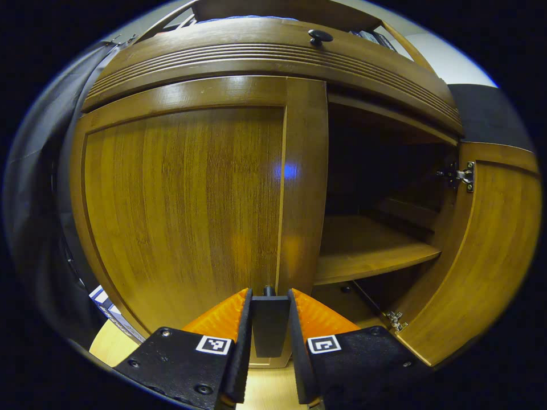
<question>Find the distance between the shelf near (368,250) and the camera. Give it in centimetres. Format: JSON</question>
<answer>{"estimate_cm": 23.5}</answer>
<question>How much is the distance from point (126,274) to the shelf near (368,250), in centimetres? Format: JSON</question>
<answer>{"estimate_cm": 32.6}</answer>
<question>What's the distance to point (247,71) from the camera position, in centimetres? Format: JSON</question>
<answer>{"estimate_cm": 10.7}</answer>
<question>Check which of point (366,311) and point (265,312) is farther from the camera. Format: JSON</question>
<answer>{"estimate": "point (366,311)"}</answer>
<question>Estimate depth: point (126,274). Give it in centimetres. Format: JSON</question>
<answer>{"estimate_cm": 14.8}</answer>
